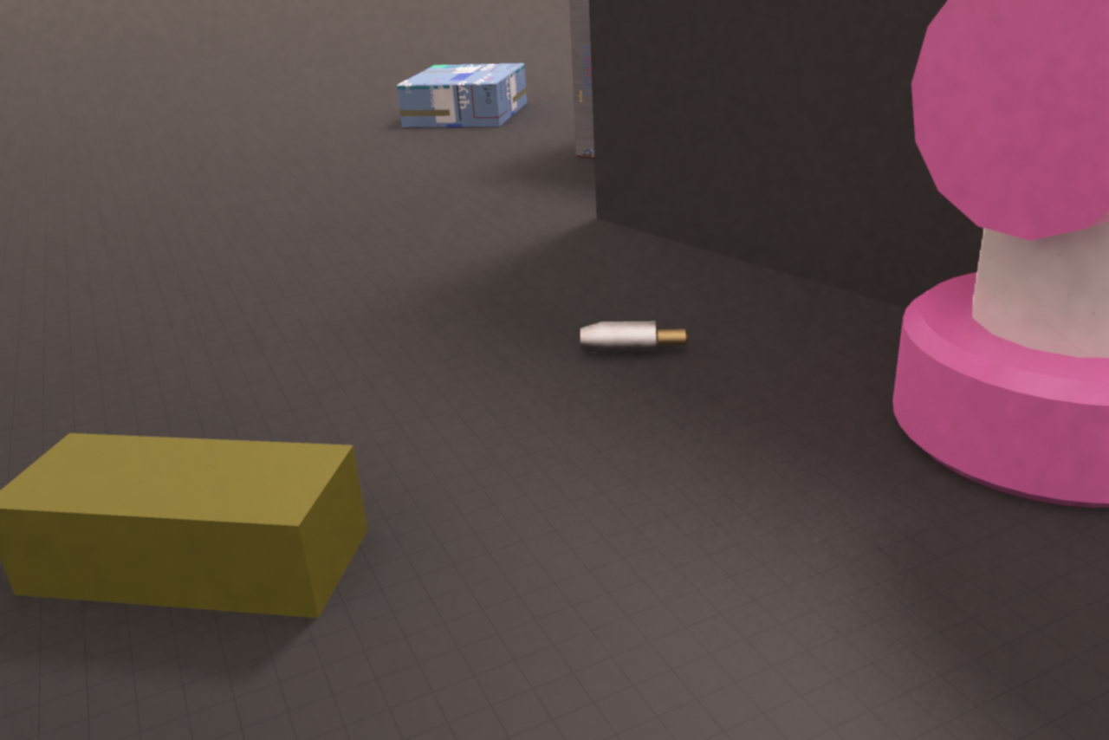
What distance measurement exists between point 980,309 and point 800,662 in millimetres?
115

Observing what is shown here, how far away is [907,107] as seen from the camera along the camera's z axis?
323mm

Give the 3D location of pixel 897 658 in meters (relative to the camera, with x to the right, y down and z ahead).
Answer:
(0.070, 0.059, 0.193)

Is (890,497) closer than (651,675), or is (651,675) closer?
(651,675)

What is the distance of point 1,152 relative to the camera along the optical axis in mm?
682

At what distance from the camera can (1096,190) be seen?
0.201m

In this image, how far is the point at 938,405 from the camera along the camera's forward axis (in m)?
0.247

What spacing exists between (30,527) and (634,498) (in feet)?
0.477

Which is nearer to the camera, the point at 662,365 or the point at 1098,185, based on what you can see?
the point at 1098,185

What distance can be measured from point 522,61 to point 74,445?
0.764 metres

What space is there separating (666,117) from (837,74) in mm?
88

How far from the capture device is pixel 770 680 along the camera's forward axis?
0.623ft

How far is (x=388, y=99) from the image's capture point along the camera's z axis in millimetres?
786

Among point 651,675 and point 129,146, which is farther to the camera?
point 129,146

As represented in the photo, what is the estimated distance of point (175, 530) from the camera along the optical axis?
20.9 centimetres

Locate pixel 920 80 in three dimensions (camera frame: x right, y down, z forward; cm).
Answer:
(9.1, -7.2, 23.3)

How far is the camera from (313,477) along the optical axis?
22.0 cm

